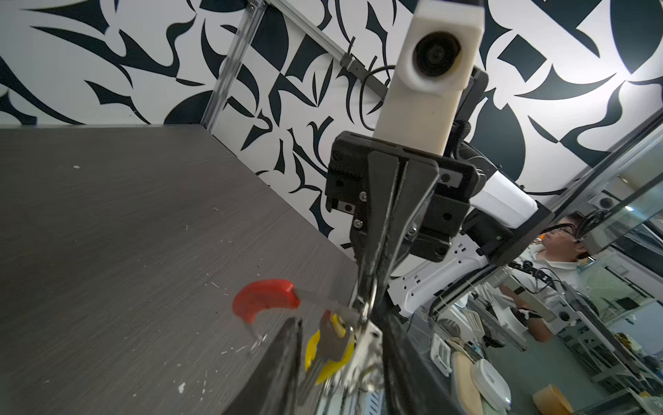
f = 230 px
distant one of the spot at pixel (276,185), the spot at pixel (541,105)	the spot at pixel (276,185)
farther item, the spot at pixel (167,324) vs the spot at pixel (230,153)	the spot at pixel (230,153)
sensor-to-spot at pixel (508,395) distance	24 in
